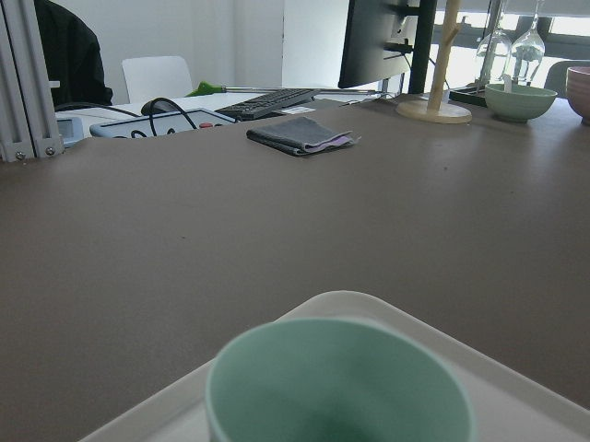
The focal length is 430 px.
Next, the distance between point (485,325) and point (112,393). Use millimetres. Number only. 235
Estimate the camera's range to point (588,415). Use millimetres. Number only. 216
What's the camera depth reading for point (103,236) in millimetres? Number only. 372
